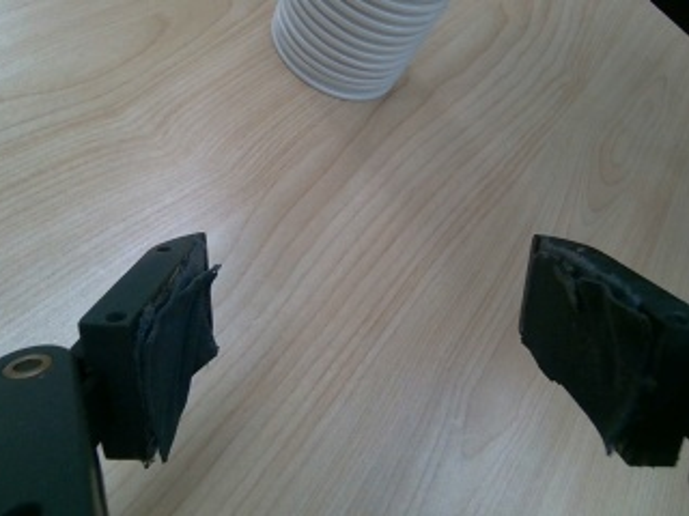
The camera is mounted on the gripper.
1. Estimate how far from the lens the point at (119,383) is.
The depth is 6.9 centimeters.
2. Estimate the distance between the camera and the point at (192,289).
Roughly 8.4 centimeters from the viewpoint.
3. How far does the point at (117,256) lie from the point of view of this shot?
Depth: 15.7 centimeters.
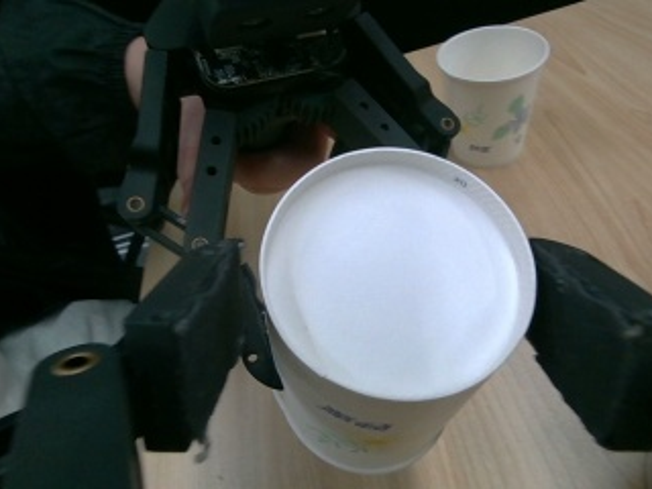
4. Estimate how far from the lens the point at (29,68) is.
The depth is 22.7 centimeters.
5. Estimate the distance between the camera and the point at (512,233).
Roughly 8.8 centimeters from the viewpoint.
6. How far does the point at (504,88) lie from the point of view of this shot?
Depth: 27.3 centimeters.
